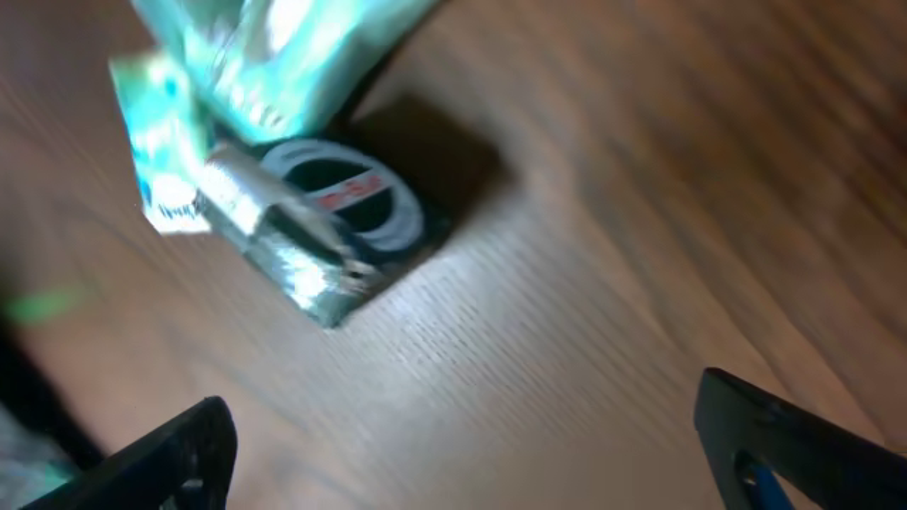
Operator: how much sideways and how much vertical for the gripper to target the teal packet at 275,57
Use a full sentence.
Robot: To aim the arm at the teal packet at 275,57, jog it 0.055 m left and 0.067 m up.
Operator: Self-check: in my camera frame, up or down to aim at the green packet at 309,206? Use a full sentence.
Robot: To aim directly at the green packet at 309,206, the end effector must shift, in its own camera frame, up.
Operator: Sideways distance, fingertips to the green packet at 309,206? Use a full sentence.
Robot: The horizontal offset in the image from the tool tip to the green packet at 309,206 is 0.041 m left.
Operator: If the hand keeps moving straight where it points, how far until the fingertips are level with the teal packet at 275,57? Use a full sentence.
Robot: The teal packet at 275,57 lies ahead of the gripper tips, along the gripper axis, by 0.084 m.
